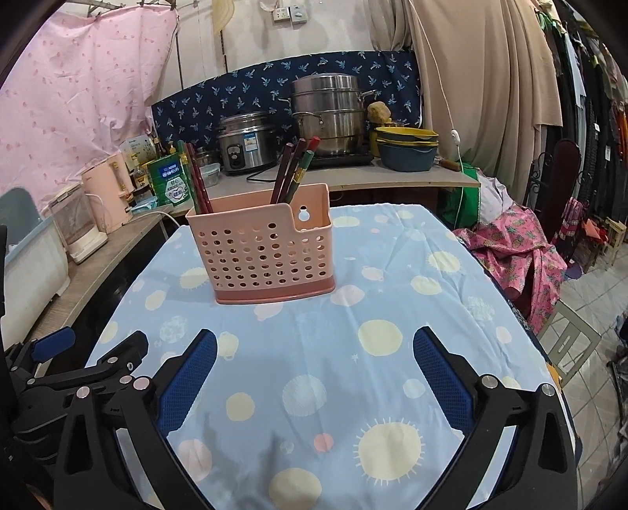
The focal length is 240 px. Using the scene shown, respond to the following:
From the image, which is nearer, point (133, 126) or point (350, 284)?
point (350, 284)

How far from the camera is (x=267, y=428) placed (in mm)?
198

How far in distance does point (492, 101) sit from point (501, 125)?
134 mm

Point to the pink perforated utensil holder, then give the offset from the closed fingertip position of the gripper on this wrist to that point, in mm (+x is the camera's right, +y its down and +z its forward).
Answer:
(261,251), offset (-70, -52, 175)

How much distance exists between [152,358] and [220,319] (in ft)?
0.40

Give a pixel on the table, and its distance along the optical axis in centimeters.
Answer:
(393, 274), 36.9 centimeters

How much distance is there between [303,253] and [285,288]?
0.06 meters

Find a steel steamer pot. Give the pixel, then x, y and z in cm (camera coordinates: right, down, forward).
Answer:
[328, 113], at (4.4, -52.4, 73.7)

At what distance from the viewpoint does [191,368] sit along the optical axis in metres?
0.08

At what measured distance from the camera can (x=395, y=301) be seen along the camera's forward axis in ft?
1.06

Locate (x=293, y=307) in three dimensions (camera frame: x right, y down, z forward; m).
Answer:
(-0.030, 0.060, 0.332)

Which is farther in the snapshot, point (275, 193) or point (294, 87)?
point (294, 87)

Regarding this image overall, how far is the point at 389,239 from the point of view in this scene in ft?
1.50

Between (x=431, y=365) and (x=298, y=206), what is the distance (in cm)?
29.2

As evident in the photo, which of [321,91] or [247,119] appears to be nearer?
[321,91]

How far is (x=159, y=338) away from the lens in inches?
11.65

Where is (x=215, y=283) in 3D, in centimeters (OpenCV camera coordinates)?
(-14.7, 3.0, 33.6)

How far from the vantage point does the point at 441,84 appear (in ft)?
2.60

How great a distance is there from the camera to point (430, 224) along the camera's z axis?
49.7 centimetres

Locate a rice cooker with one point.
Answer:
(245, 139)

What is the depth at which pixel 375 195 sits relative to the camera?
2.574ft
